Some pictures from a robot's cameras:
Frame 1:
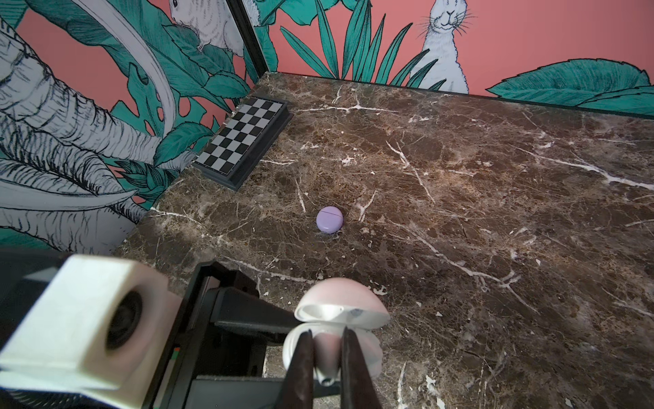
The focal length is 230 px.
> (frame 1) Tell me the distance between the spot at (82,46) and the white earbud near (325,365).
64.3 centimeters.
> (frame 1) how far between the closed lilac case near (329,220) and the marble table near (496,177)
30.7 centimeters.
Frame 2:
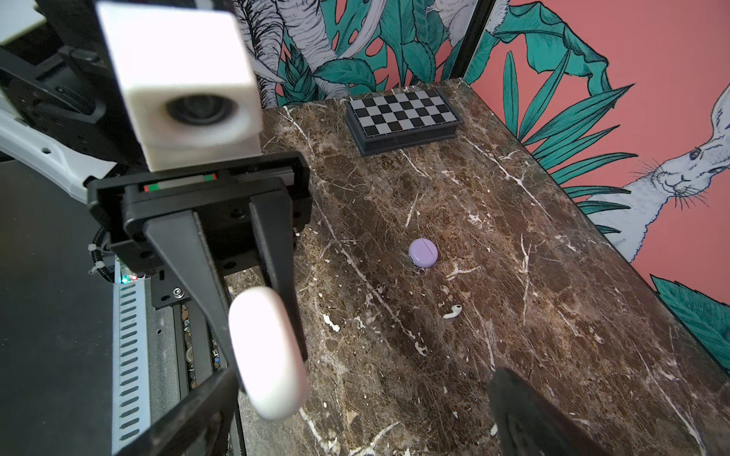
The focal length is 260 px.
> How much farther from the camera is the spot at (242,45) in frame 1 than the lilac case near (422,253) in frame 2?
27.2 centimeters.
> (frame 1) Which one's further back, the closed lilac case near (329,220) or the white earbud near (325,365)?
The closed lilac case.
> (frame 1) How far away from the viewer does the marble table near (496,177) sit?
41.1 centimeters.
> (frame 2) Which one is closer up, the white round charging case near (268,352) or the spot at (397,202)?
The white round charging case near (268,352).
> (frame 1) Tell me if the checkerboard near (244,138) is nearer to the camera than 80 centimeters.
Yes.
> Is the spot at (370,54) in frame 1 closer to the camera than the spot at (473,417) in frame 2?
No.
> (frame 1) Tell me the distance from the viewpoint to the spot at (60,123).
41.9 centimeters.
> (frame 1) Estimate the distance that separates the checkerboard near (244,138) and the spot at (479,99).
54.1 centimeters.
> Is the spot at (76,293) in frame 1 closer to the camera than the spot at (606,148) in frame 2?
Yes.
